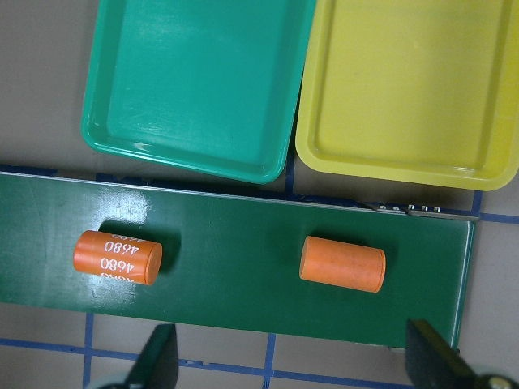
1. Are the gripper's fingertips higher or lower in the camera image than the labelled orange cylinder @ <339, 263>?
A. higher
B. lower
B.
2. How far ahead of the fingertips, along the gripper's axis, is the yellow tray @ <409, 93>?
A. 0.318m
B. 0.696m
A.
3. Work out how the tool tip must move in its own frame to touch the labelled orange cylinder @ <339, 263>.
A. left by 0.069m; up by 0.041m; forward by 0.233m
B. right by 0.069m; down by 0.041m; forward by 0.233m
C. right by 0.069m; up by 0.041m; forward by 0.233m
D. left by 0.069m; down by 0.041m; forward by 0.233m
B.
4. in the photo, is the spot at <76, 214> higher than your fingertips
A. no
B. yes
B.
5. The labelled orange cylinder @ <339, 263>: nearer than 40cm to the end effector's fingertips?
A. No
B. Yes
B.
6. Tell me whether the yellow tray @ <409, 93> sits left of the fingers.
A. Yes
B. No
B.
